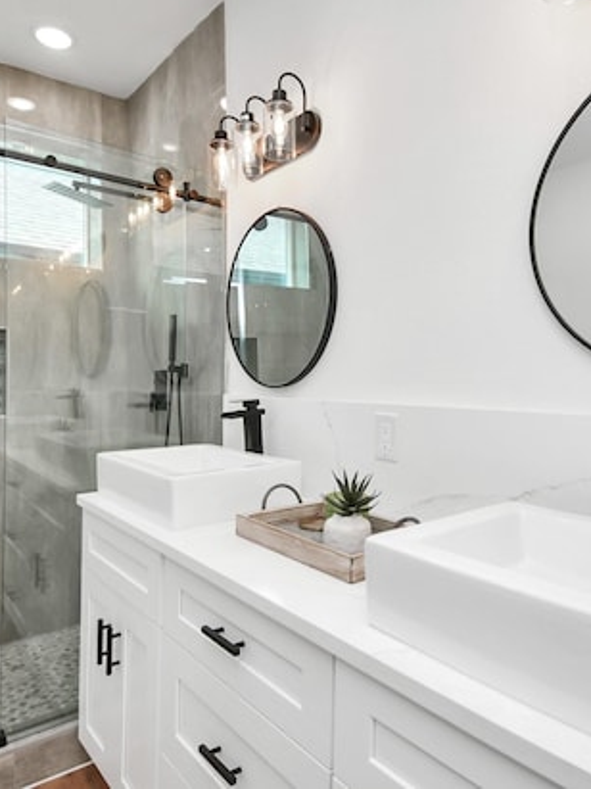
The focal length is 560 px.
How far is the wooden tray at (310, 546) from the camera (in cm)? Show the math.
Opposite edges: (236, 531), (397, 523)
Physical size: about 34.6 cm
Size in the image = sqrt((397 - 236)^2 + (531 - 523)^2) = 161 px
Depth = focal length * physical size / size in the image = 560 * 34.6 / 161 = 120.3 cm
